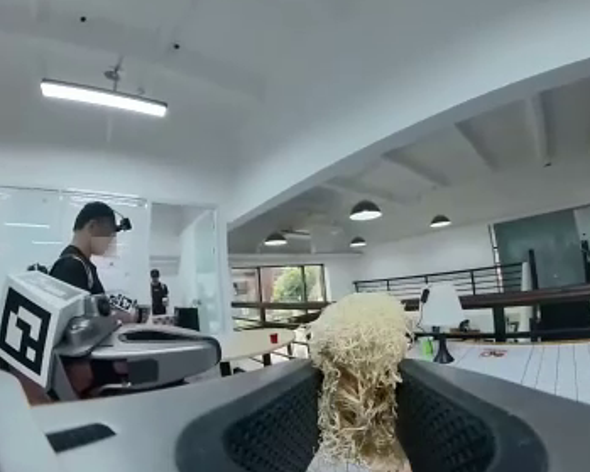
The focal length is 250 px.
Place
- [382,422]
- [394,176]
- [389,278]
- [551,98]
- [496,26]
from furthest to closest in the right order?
[389,278]
[394,176]
[551,98]
[496,26]
[382,422]

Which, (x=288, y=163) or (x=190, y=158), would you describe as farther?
(x=190, y=158)

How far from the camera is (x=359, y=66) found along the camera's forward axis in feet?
6.532

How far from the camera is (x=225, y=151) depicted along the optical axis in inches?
152.28

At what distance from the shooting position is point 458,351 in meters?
1.013

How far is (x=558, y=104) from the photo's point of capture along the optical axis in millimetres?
2251

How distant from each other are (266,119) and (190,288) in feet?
9.682

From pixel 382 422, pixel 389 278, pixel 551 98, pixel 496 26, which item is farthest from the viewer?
pixel 389 278

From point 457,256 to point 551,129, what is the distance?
365.6 centimetres

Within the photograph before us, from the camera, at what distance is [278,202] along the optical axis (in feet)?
9.931

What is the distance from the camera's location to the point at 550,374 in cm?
52.6

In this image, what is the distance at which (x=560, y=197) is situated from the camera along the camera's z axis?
3.487 metres

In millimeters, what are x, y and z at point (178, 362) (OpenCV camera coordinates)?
(-96, 98, 192)

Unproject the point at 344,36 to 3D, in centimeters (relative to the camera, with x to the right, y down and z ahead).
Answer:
(38.2, -201.9, 217.0)

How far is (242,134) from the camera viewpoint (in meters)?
3.750

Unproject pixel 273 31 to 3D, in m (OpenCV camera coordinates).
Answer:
(-0.335, -2.070, 2.267)

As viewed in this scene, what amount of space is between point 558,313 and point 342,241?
5.396 m

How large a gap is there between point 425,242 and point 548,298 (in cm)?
565.4

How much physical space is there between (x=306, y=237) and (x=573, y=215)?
256.28 inches

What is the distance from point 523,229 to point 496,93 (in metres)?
5.211

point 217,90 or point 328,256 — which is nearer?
point 217,90

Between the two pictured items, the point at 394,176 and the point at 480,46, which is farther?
the point at 394,176

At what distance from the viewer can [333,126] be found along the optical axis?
2.173 meters
